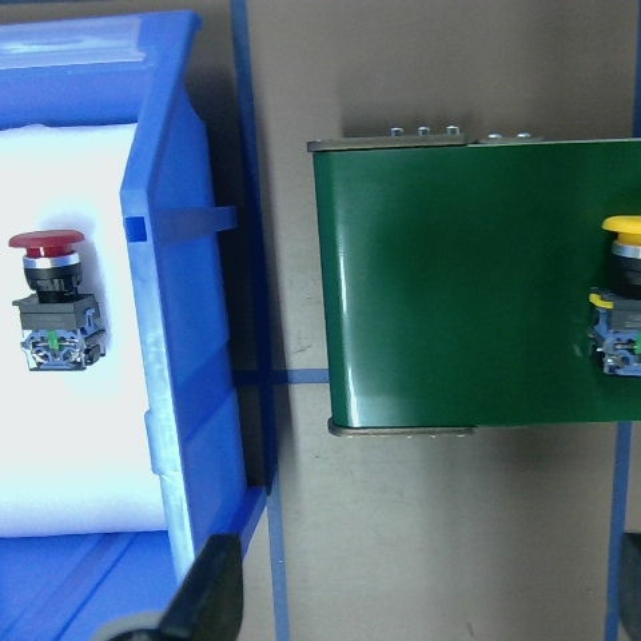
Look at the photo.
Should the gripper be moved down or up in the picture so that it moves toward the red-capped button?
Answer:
Up.
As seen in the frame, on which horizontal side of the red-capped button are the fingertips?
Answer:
Right.
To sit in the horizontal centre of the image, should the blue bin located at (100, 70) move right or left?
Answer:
Right.
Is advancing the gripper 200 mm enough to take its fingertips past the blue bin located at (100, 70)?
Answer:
Yes.
